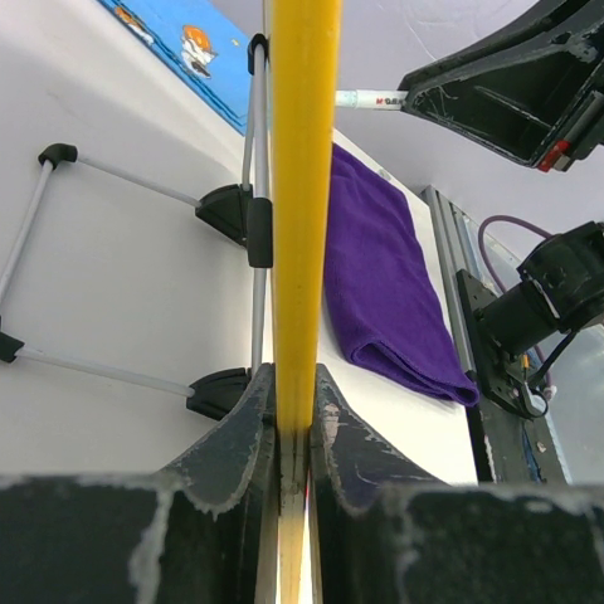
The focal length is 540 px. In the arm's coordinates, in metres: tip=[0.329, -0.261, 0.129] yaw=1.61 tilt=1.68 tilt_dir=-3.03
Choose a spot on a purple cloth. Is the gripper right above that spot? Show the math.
Purple cloth: at (394, 340)
Where the gripper would land: (118, 534)
Gap right in the image ≈ 0.174 m
Gap up in the image ≈ 0.191 m
Image right, in the arm's axes = (cos(yaw), sin(yaw)) = (cos(1.61), sin(1.61)) = (-0.039, 0.999)
Image up, in the arm's axes = (-sin(yaw), cos(yaw)) = (-0.999, -0.039)
Move = gap right · image right + gap up · image up = 0.174 · (-0.039, 0.999) + 0.191 · (-0.999, -0.039) = (-0.198, 0.166) m
New position = tip + move = (0.329, -0.261) + (-0.198, 0.166) = (0.131, -0.095) m
Length of the move = √((-0.198)² + 0.166²) = 0.258 m
Lined up (within 0.02 m)? 0.258 ≥ 0.02, so no
